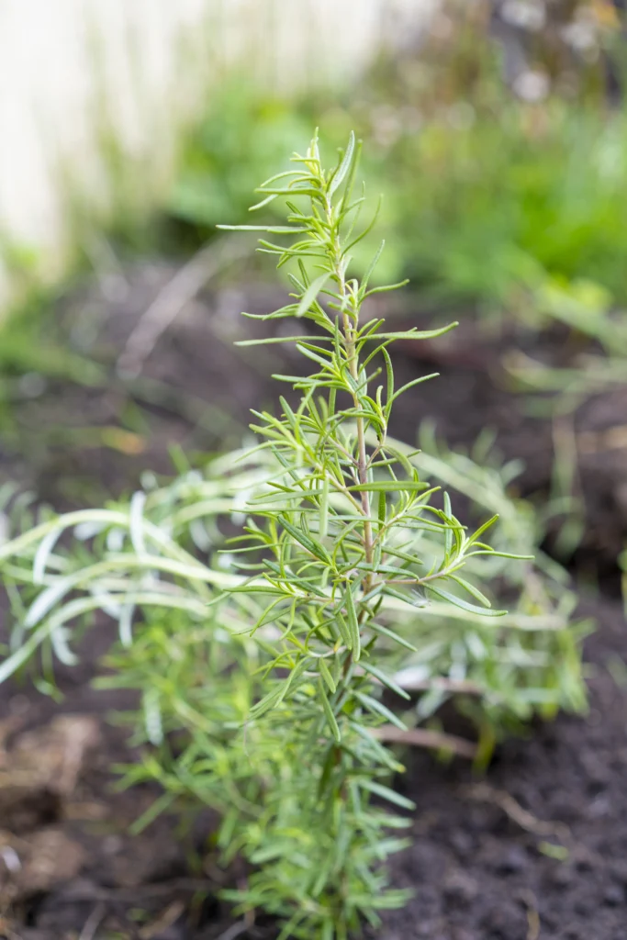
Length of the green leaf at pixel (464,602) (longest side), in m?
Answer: 0.027m
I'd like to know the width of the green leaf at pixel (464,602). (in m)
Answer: 0.003m
